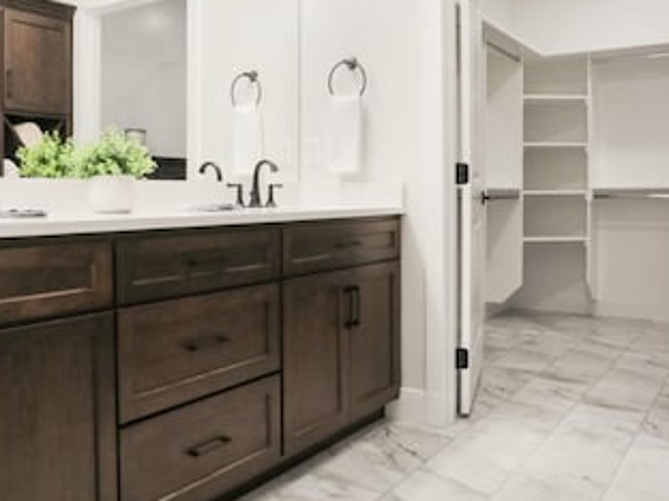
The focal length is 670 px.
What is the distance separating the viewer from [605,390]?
11.3 feet

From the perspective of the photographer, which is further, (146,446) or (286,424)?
(286,424)

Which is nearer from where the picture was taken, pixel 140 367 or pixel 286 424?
pixel 140 367

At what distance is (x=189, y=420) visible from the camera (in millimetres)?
1913

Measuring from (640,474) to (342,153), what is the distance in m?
1.67

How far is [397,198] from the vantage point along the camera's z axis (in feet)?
9.51

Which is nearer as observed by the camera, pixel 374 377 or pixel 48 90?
pixel 48 90

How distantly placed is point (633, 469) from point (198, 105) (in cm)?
214

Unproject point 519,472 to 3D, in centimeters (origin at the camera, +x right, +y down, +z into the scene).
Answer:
(65, 77, 247)

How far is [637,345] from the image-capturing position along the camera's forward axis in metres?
4.34

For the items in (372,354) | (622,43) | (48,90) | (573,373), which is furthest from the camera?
(622,43)

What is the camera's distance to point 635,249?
5.11 meters

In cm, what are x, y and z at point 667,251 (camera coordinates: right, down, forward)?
(243, -1, 500)

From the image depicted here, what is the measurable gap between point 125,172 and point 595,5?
3.93 metres

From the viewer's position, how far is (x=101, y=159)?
2.15 meters

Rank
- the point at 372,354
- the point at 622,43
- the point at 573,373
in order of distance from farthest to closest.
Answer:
1. the point at 622,43
2. the point at 573,373
3. the point at 372,354

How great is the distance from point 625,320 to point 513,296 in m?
0.84

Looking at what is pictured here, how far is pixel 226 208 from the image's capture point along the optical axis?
9.02 ft

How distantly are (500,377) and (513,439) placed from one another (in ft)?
3.00

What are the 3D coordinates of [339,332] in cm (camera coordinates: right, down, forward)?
(2, 30, 256)

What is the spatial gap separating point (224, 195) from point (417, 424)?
127cm

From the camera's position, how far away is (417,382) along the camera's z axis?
9.79 feet

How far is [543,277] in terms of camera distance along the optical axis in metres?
5.49
